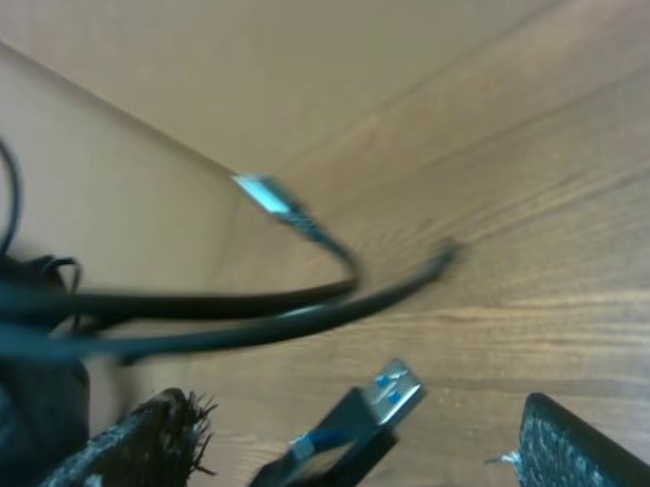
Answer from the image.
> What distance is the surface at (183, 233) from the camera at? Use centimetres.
107
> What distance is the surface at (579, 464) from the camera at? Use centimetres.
7
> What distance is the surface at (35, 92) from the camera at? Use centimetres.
94
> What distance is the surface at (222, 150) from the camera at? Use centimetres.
103
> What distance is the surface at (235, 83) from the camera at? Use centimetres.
82
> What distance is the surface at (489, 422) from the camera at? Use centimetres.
40
